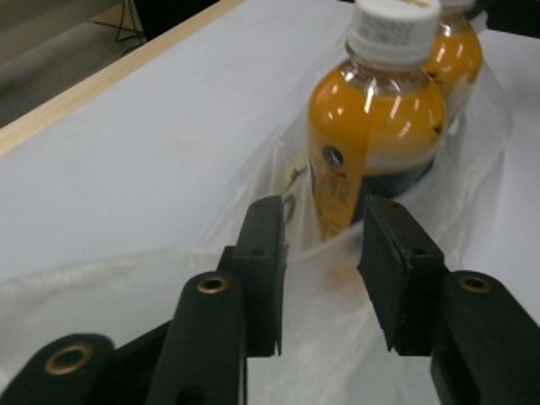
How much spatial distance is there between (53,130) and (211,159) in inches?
6.34

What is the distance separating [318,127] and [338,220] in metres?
0.05

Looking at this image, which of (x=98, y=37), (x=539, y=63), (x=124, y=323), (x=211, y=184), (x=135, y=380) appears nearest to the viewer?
(x=135, y=380)

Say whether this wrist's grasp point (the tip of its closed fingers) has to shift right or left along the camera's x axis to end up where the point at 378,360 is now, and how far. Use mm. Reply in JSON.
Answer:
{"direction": "right", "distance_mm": 47}

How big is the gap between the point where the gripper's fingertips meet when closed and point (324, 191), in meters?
0.06

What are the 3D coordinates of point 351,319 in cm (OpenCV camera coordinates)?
(5.0, 7.2, 22.3)

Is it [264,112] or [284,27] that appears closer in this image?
[264,112]

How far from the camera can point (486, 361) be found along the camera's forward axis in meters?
0.05

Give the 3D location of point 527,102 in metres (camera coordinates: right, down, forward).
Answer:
(0.269, -0.105, 0.367)

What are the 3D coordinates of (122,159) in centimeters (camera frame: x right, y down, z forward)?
(-12.9, -3.8, 32.7)

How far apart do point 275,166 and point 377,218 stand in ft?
0.74

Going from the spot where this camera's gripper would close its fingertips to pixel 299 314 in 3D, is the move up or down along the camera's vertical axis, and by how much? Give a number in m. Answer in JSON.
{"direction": "down", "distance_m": 0.062}

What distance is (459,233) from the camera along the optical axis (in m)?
0.26

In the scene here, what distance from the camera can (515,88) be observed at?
1.255ft

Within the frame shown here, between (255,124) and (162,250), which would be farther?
(255,124)

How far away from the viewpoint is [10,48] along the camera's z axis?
1329 mm

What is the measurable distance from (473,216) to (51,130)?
15.01 inches

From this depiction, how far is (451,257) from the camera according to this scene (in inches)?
9.78

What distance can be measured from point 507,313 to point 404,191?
0.11 metres

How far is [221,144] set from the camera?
337 mm

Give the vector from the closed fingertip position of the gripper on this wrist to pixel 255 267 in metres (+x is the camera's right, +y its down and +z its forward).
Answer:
(-0.018, 0.006, -0.038)

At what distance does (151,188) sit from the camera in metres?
0.30

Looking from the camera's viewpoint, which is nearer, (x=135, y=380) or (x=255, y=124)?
(x=135, y=380)

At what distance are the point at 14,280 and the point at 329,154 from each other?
232 millimetres

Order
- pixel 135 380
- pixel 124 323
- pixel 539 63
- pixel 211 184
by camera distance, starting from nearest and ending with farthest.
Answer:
pixel 135 380
pixel 124 323
pixel 211 184
pixel 539 63

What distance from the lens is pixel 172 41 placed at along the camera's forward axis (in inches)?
18.42

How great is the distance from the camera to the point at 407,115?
5.35 inches
